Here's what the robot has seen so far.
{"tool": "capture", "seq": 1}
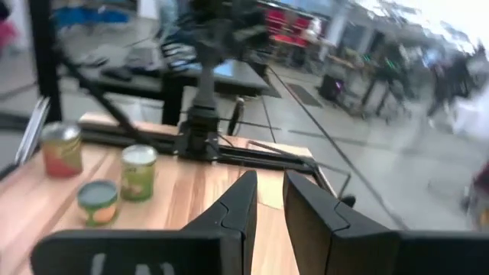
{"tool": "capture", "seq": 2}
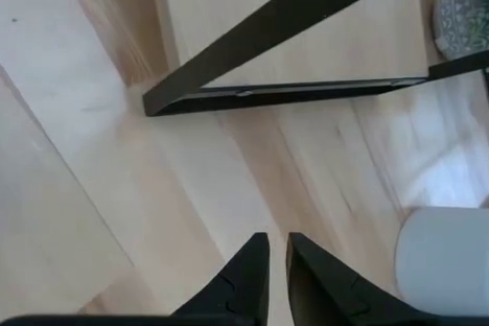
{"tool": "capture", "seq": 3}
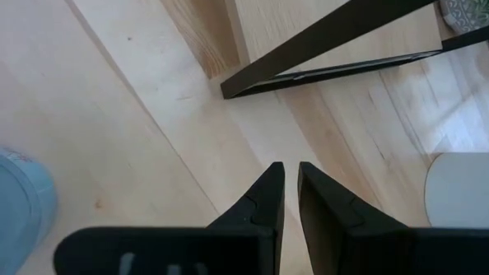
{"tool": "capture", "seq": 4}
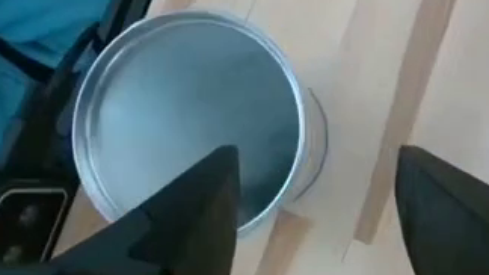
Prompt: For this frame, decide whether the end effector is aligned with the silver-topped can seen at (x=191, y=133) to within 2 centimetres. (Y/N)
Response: N.

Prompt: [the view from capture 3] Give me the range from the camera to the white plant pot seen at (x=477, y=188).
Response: It's roughly 24.3 centimetres from the lens.

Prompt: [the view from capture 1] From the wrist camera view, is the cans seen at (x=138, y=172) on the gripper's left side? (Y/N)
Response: Y.

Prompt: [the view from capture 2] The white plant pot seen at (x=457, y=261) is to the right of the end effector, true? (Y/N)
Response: Y.

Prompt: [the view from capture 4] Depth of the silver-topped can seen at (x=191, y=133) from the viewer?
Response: I'd say 14.2 centimetres.

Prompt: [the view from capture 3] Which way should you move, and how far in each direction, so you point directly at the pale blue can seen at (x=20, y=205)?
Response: Needs 11.0 centimetres left and 1.2 centimetres down to point at the pale blue can seen at (x=20, y=205).

